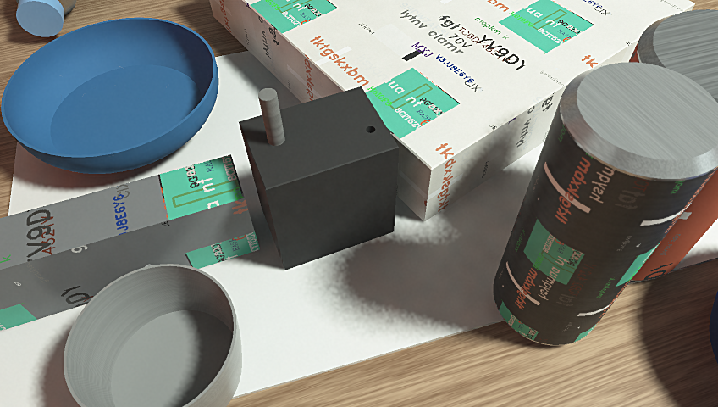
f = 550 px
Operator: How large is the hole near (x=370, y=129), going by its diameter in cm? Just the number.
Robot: 0.5
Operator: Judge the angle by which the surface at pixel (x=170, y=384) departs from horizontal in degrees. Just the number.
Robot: 0
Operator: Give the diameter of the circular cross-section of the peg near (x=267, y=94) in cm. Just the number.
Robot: 0.8
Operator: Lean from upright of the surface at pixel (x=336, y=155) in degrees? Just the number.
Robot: 90
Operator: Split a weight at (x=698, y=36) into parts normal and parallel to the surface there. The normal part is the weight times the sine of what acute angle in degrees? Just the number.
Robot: 90
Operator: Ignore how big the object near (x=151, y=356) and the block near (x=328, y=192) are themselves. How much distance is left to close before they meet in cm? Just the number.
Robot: 3.7
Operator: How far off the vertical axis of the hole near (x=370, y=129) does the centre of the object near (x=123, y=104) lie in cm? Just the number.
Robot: 17.7
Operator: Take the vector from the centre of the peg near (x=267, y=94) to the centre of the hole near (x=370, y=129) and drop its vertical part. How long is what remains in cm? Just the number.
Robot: 4.5
